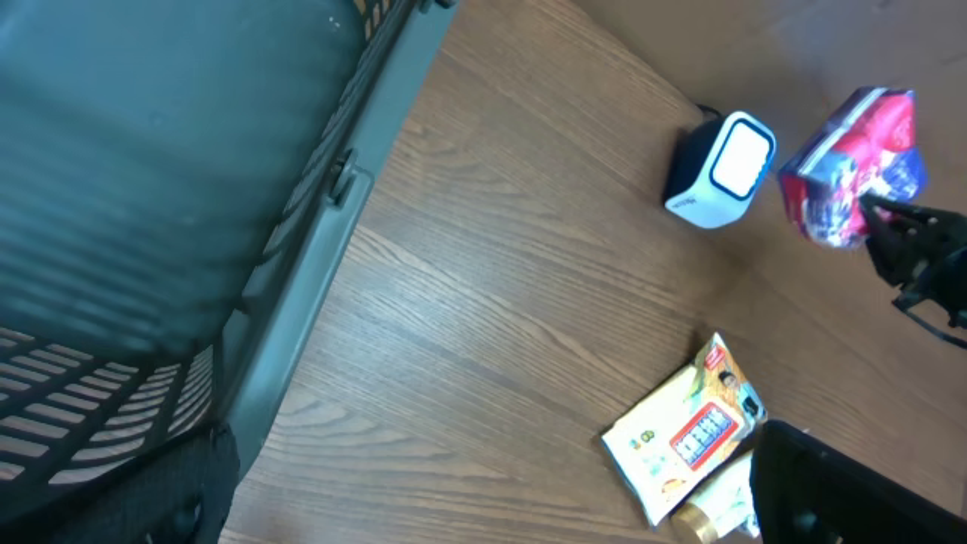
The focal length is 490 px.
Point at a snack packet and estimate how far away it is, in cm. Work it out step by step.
Location: (676, 435)
Endpoints: (627, 481), (744, 378)
Span in pixels = √((744 − 627)² + (481 − 378)²) = 156 px
True span ≈ 18.9 cm
Depth = focal length × true span ÷ span in pixels = 490 × 18.9 ÷ 156 = 59.4 cm
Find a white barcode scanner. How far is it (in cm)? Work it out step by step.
Location: (727, 151)
Endpoints: (689, 221), (747, 113)
Span in pixels = √((747 − 689)² + (221 − 113)²) = 123 px
True span ≈ 14.1 cm
Depth = focal length × true span ÷ span in pixels = 490 × 14.1 ÷ 123 = 56.2 cm
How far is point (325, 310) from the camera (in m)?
0.45
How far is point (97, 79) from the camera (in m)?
0.37
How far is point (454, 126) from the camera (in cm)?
52.0
